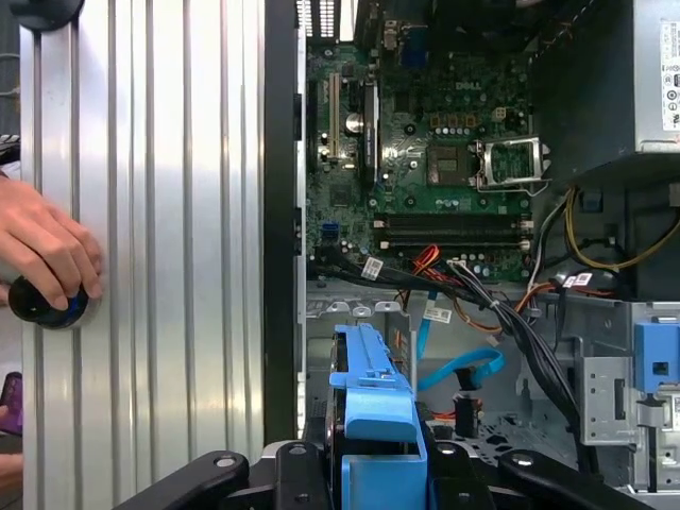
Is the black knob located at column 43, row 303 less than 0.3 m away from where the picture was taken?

Nope

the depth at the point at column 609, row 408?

0.29 m

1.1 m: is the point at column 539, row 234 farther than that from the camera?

Nope

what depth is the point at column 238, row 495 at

0.10 m

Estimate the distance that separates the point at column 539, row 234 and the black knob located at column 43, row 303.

0.49 m

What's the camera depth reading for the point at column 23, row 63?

0.45 m

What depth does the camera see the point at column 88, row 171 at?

0.44 m

